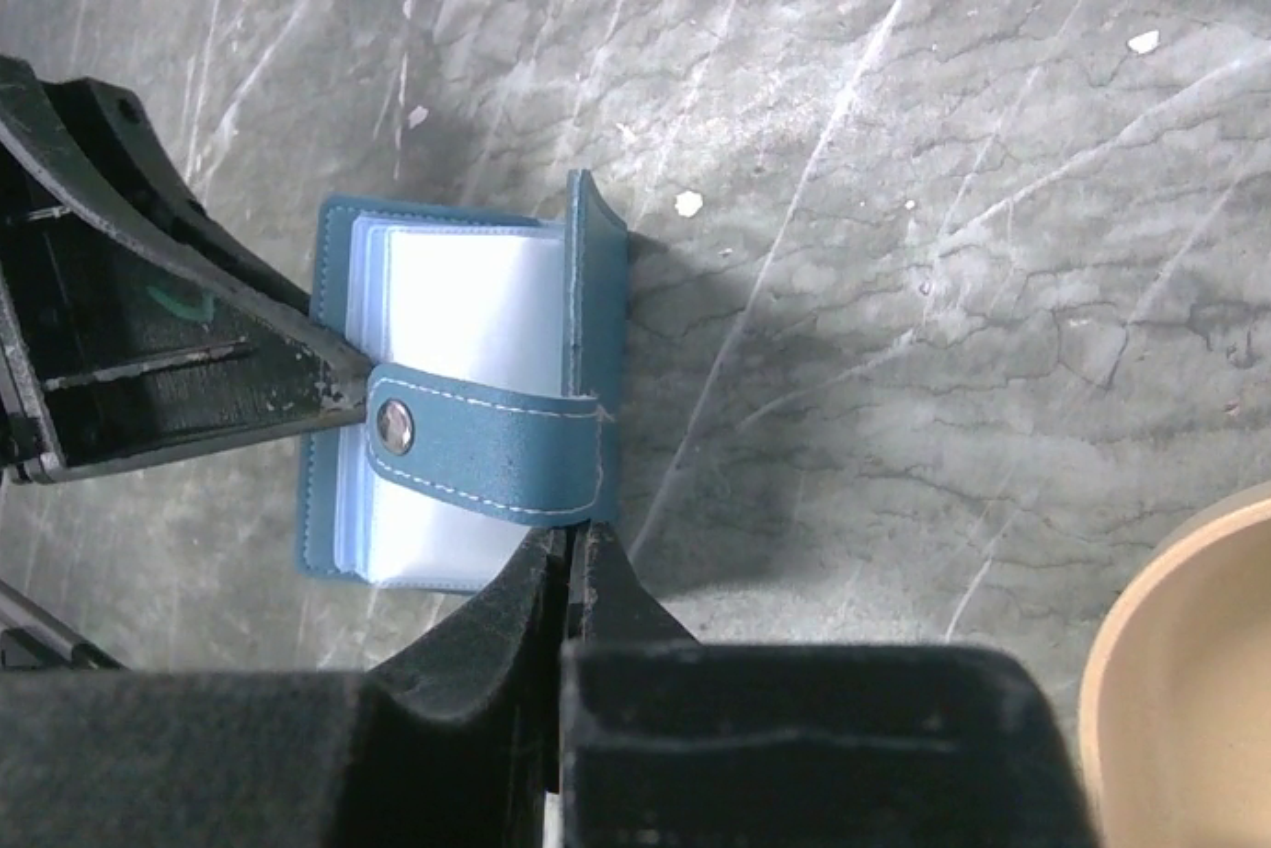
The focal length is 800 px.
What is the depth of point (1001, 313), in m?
0.16
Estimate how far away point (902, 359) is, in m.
0.17
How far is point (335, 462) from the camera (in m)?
0.21
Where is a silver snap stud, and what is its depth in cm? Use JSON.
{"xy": [392, 424], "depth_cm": 14.6}
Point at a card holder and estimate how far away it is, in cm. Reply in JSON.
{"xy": [473, 295], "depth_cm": 19.3}
